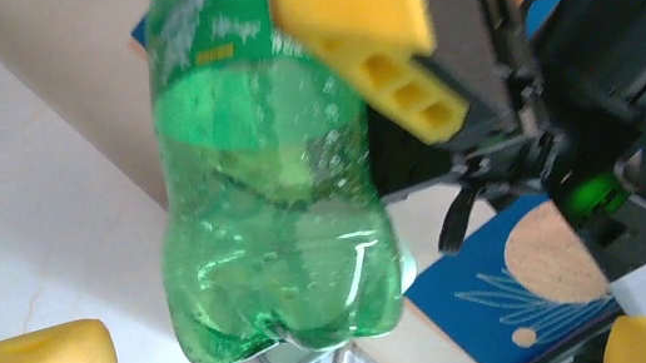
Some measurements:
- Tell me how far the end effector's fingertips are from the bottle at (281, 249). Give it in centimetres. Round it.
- 3 cm
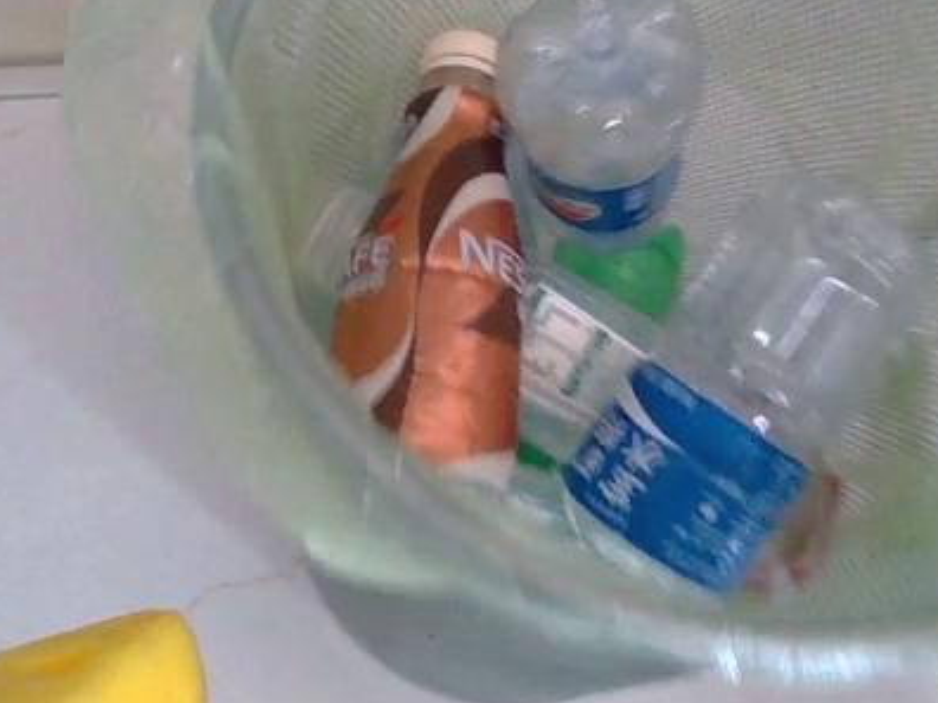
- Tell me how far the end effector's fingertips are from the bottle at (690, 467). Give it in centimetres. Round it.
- 17 cm
